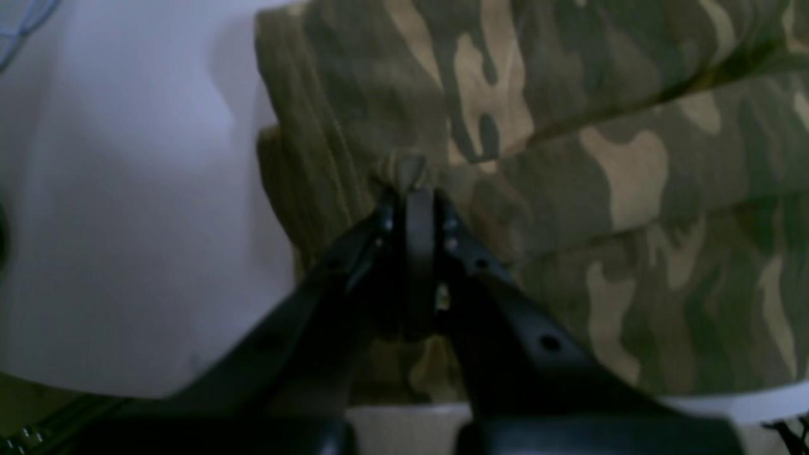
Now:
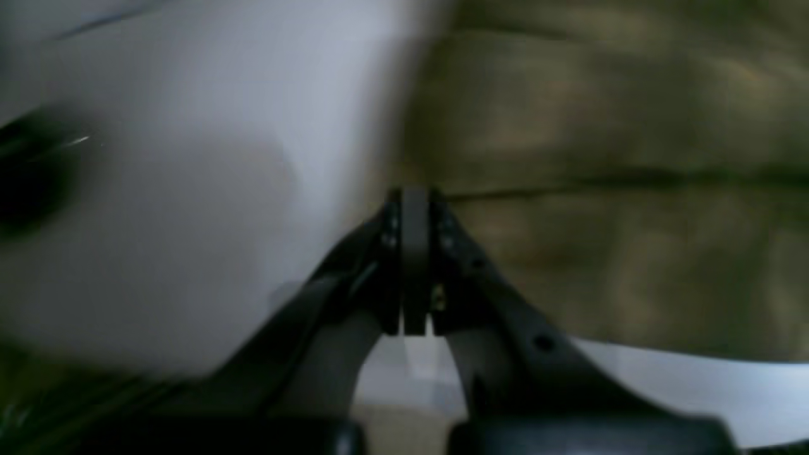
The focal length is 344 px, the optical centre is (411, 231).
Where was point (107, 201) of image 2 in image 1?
[42, 243]
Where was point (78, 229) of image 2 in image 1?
[22, 275]
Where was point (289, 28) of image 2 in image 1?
[180, 27]
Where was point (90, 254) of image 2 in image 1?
[39, 299]
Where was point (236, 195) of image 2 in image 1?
[162, 222]
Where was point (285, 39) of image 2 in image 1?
[178, 41]
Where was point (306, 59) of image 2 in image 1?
[204, 60]
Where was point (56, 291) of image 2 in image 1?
[17, 338]
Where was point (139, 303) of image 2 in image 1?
[95, 342]
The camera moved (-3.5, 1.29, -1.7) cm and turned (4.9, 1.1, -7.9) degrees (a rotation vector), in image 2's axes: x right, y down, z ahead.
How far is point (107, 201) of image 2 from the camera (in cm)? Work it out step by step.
Match in image 1: (42, 243)
Lens distortion: too large to triangulate
Estimated depth ≈ 22.2 cm
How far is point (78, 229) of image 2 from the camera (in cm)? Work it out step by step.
Match in image 1: (22, 275)
Lens distortion: too large to triangulate
Estimated depth ≈ 22.8 cm
